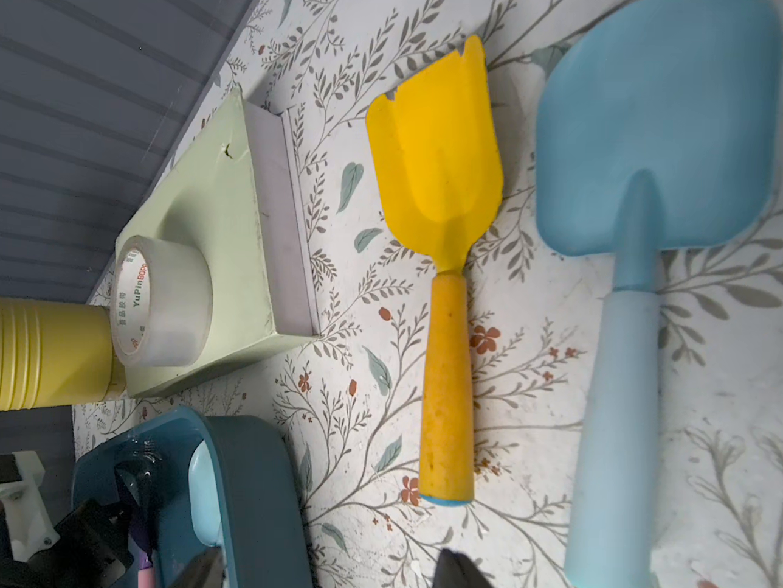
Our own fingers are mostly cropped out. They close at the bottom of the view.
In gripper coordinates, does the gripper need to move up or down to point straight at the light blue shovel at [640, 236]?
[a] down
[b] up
b
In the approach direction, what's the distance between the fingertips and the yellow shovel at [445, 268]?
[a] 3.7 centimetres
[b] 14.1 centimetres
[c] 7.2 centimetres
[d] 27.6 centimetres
b
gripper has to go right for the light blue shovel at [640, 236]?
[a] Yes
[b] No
a
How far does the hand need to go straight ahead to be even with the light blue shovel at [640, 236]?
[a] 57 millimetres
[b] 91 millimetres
b
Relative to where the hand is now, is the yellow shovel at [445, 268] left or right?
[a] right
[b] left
a
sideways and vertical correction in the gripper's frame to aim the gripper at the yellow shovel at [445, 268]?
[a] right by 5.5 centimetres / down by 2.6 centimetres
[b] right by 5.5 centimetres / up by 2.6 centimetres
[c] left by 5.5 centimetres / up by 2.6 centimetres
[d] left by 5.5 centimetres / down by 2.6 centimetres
b
